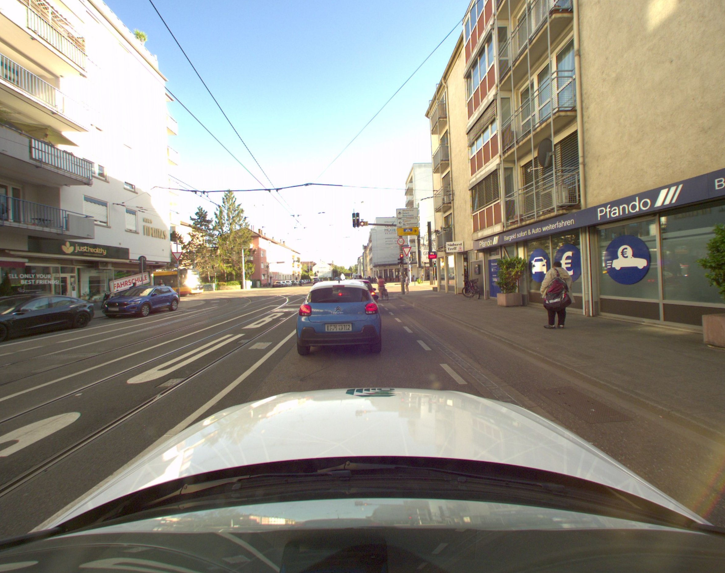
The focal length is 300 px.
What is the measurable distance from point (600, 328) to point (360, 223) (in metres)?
18.2

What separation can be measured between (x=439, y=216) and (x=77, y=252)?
22196mm

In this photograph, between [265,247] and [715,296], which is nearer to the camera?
[715,296]

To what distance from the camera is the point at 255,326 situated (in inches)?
386

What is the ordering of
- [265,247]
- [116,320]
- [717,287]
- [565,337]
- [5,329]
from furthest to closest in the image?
[265,247] > [116,320] > [5,329] > [565,337] > [717,287]

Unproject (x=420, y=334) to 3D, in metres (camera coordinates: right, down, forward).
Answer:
(1.53, 1.25, 7.85)

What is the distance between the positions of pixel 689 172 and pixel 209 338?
445 inches

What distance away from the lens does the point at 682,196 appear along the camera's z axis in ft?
17.4

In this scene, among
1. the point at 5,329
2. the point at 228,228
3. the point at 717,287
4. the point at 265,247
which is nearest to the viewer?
the point at 717,287

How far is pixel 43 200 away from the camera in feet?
50.3

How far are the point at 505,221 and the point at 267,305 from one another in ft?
43.7

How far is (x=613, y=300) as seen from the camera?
24.8ft

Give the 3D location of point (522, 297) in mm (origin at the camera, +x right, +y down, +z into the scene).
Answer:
(6103, 414, 11267)

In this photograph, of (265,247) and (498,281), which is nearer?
(498,281)

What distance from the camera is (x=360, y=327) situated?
5.67 meters

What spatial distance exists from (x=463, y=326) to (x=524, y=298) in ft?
14.4

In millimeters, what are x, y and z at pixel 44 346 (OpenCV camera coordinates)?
(-8759, 1616, 8395)

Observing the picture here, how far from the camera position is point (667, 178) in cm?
596

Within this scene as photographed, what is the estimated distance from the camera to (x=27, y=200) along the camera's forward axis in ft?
48.7

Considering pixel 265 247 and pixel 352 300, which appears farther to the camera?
pixel 265 247

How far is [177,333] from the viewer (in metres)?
9.04

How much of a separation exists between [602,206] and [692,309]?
2765mm

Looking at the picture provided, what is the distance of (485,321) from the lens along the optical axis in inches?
336
